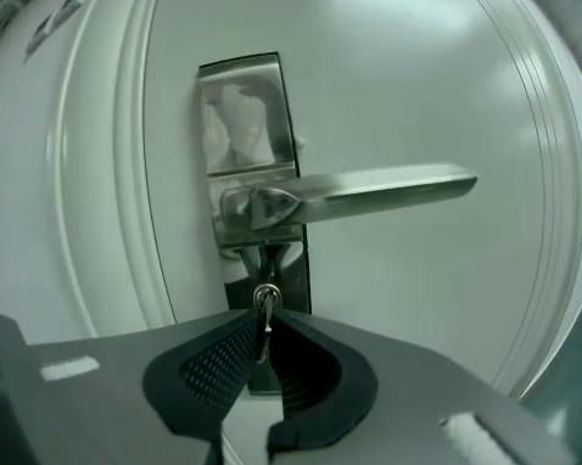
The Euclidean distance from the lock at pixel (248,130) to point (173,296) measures 15.0 cm.
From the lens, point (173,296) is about 13.8 cm away.
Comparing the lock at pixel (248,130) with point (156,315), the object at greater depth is point (156,315).
